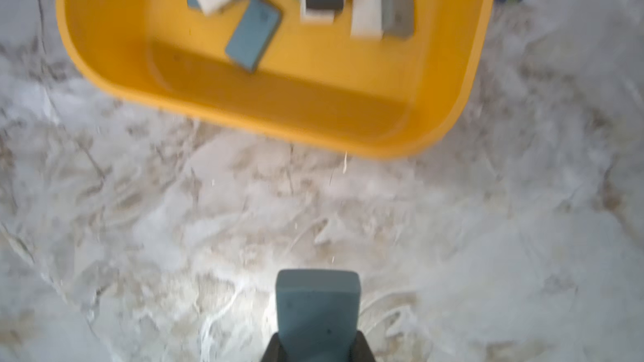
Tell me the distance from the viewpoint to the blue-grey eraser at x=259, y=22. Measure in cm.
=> 20.5 cm
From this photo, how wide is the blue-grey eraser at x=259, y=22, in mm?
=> 26 mm
